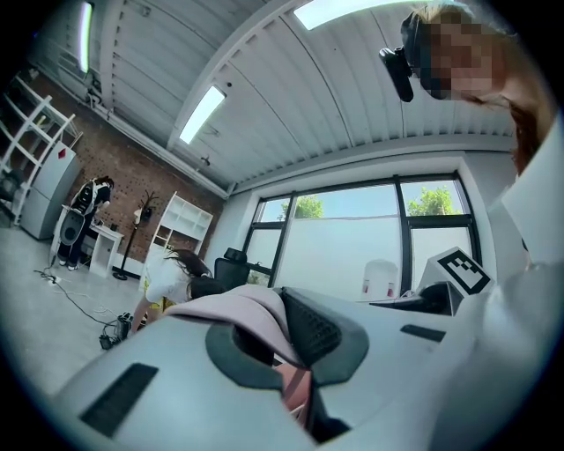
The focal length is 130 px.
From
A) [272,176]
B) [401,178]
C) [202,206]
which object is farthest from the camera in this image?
[202,206]

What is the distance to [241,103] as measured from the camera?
1561 mm

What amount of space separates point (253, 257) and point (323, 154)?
247.9 cm

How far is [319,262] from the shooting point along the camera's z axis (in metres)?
1.97

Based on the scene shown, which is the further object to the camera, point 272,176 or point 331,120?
point 272,176

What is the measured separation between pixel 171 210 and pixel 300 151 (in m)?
3.10

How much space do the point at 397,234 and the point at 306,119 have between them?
207.0 cm

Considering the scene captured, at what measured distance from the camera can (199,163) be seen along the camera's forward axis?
3.09 metres

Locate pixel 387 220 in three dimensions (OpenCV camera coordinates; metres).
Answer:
(1.483, -0.004, 1.617)

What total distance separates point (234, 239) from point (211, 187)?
1.64 meters

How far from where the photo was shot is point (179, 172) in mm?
2849

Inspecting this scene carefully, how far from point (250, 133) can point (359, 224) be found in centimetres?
235.3

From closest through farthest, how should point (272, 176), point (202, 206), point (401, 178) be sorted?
point (401, 178) → point (272, 176) → point (202, 206)

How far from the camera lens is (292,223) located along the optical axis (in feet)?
8.55

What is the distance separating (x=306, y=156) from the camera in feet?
7.64

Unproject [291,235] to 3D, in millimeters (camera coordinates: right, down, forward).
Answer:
(157, 277, 2499)

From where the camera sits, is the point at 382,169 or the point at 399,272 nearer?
the point at 399,272

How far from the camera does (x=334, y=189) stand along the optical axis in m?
2.34

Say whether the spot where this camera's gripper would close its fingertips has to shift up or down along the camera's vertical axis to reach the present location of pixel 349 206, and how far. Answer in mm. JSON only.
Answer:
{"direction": "up", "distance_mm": 292}

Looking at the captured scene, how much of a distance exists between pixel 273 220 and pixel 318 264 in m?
1.46

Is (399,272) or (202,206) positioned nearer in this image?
(399,272)

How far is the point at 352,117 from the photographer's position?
144.5 cm

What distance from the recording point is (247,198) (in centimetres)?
330.8

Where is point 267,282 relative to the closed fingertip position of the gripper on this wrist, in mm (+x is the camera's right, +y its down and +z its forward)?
(-294, 1080, 2210)

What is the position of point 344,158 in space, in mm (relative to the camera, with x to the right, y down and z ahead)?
(978, -994, 1915)

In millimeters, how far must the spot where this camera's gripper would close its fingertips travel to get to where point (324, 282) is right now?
1981

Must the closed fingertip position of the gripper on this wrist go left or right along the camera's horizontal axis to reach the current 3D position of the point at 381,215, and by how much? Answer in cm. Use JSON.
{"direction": "right", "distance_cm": 143.2}
